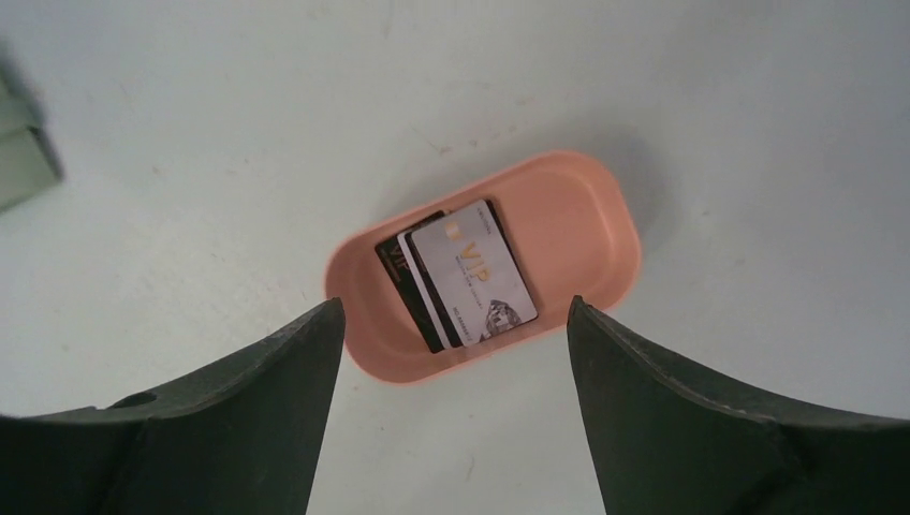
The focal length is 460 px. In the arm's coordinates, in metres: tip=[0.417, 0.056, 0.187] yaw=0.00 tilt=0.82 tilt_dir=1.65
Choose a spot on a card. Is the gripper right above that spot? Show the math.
Card: at (459, 241)
Where the gripper would land: (476, 265)
Gap right in the image ~ -0.011 m
Gap up in the image ~ 0.015 m
Image right, in the arm's axes = (cos(yaw), sin(yaw)) = (cos(0.00), sin(0.00)) = (1.000, 0.000)
Image up, in the arm's axes = (-sin(yaw), cos(yaw)) = (0.000, 1.000)
Move = gap right * image right + gap up * image up = -0.011 * (1.000, 0.000) + 0.015 * (0.000, 1.000) = (-0.011, 0.015) m
Target = tip + move = (0.417, 0.056) + (-0.011, 0.015) = (0.406, 0.071) m
Distance to move = sqrt((-0.011)**2 + 0.015**2) = 0.019 m
Lined up (within 0.02 m)? 0.019 < 0.02, so yes
